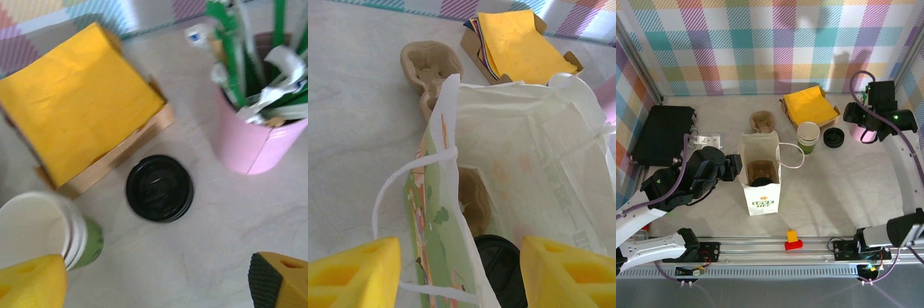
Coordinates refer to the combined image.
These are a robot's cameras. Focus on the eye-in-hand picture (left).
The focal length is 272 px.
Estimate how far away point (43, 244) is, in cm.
25.9
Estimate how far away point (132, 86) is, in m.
0.417
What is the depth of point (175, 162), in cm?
35.4
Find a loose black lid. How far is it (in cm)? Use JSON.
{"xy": [160, 188], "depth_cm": 37.0}
